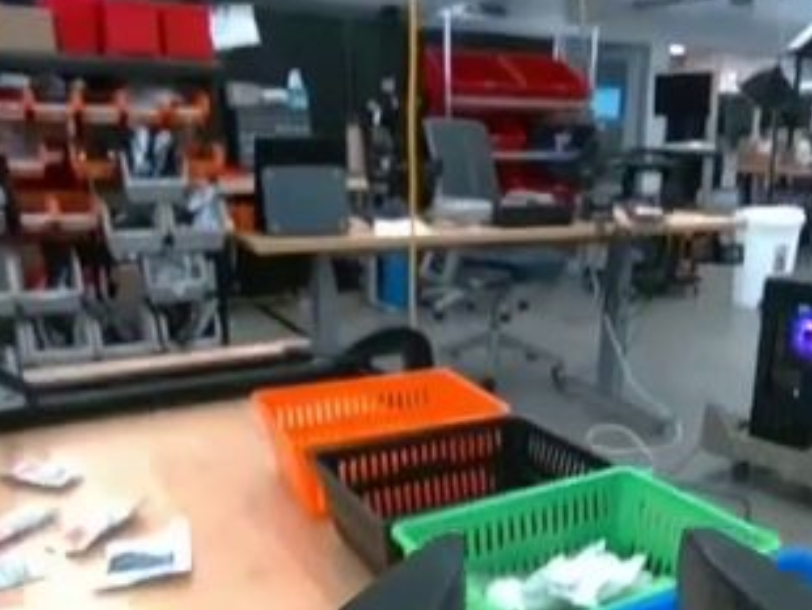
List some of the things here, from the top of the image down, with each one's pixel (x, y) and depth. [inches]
- red storage bin: [187, 35]; 82.7 in
- orange plastic basket: [305, 420]; 24.2 in
- small white packet: [45, 472]; 23.3 in
- black plastic basket: [373, 485]; 20.6 in
- small white packet: [87, 524]; 20.3 in
- small white packet: [163, 553]; 19.1 in

